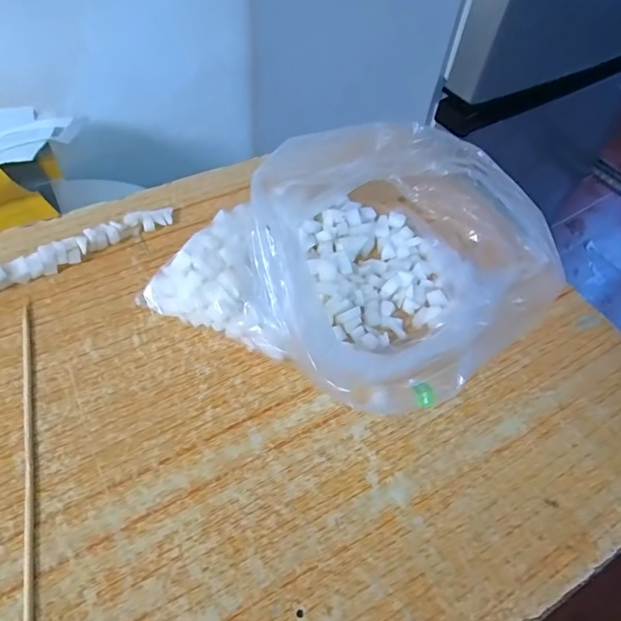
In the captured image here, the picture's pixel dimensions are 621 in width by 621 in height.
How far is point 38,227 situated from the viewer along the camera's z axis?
381 mm

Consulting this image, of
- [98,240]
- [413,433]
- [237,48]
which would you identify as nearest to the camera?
[413,433]

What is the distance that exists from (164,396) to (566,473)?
10.12 inches

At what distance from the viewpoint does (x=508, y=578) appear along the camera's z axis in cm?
25.9

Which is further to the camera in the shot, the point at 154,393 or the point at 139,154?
the point at 139,154

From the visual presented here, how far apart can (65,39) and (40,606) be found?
98.9cm

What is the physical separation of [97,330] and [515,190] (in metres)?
0.297

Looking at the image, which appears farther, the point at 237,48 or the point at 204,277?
the point at 237,48

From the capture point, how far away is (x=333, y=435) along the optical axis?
0.296 metres

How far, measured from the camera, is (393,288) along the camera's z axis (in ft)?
1.160

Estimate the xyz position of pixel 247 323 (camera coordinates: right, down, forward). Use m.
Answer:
(-0.041, 0.009, 0.307)

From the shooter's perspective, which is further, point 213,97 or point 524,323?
point 213,97

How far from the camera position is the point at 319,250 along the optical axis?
379 millimetres

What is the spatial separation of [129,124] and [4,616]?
3.352 ft

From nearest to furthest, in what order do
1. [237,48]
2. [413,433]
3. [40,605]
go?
[40,605]
[413,433]
[237,48]

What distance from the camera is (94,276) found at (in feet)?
1.165

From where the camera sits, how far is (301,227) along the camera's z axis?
364mm

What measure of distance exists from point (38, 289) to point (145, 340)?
0.093 metres

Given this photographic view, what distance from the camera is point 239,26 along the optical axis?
3.178ft

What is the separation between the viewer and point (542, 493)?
0.288 meters

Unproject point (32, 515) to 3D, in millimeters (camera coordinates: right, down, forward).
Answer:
(-151, 111, 257)

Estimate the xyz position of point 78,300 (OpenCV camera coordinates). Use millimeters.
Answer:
(-167, -7, 342)

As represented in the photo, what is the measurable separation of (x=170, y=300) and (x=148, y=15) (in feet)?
2.780
